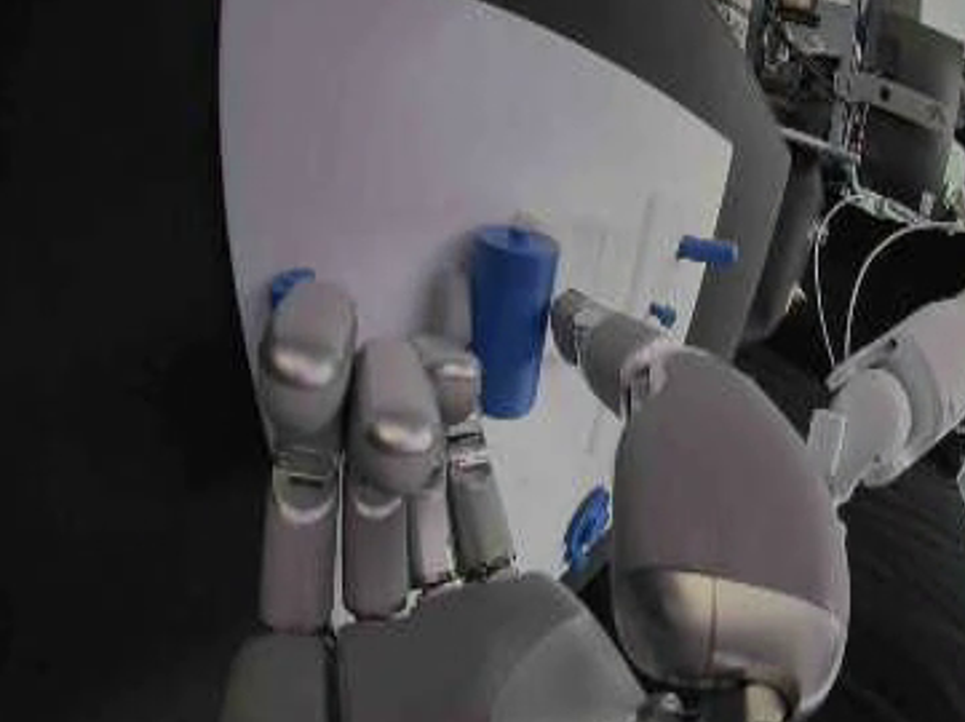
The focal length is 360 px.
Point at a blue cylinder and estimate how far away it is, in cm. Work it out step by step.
Position in the image: (514, 268)
Opposite edges: (470, 316), (544, 327)
Size in pixels = sqrt((544 - 470)^2 + (327 - 316)^2) = 75 px
Real size: about 2.9 cm
Depth = focal length * real size / size in pixels = 360 * 2.9 / 75 = 13.9 cm
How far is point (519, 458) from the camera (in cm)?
22.2
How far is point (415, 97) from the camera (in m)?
0.103
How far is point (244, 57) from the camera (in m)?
0.064
